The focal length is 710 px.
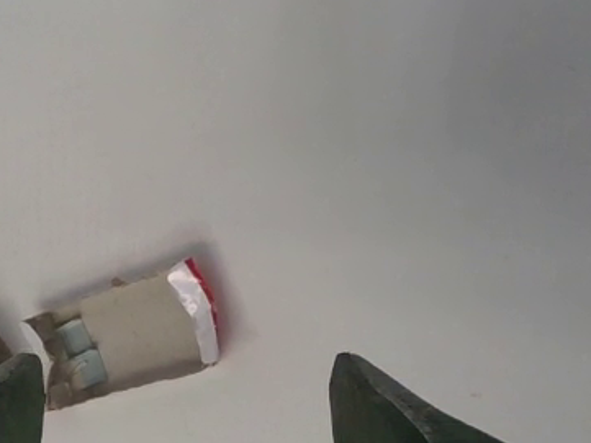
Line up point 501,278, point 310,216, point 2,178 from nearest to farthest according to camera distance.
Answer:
1. point 501,278
2. point 310,216
3. point 2,178

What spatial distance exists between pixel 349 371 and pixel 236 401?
0.107m

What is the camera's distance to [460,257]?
21.1 centimetres

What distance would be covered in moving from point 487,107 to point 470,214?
0.101 feet

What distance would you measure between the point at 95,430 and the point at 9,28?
166 mm

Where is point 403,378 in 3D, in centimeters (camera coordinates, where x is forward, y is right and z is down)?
(21.3, 3.1, 4.7)

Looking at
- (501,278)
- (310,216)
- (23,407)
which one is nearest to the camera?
(23,407)

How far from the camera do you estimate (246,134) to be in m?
0.239

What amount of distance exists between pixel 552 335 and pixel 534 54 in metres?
0.078

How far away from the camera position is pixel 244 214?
23.7 cm

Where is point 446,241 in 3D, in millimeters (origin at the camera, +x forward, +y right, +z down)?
(213, 43, 6)

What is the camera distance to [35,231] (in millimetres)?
269

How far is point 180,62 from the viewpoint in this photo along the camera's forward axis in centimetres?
25.1

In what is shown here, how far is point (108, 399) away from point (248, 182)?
9.6cm

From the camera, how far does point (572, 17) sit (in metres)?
0.207

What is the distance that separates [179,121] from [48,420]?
0.412 ft

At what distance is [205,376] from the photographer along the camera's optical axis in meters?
0.236

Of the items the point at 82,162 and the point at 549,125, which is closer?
the point at 549,125

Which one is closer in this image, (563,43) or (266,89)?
(563,43)

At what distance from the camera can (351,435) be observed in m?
0.130

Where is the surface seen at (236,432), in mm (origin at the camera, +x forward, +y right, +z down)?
(230, -20, 71)

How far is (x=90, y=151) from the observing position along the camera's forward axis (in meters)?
0.262

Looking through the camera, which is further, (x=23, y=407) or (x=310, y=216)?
(x=310, y=216)
